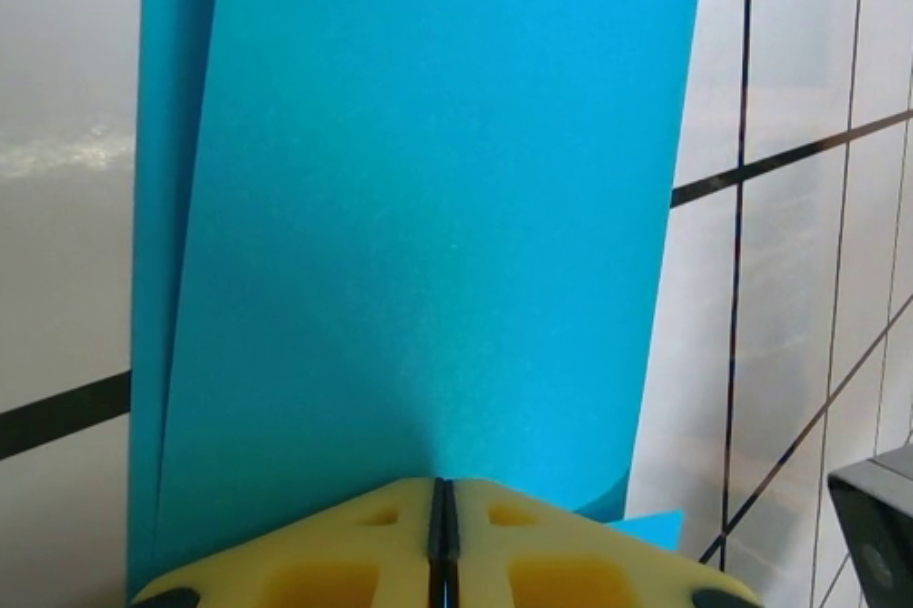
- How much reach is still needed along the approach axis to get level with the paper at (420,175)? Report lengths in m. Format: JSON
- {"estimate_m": 0.016}
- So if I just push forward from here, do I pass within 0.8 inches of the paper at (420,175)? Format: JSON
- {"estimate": false}
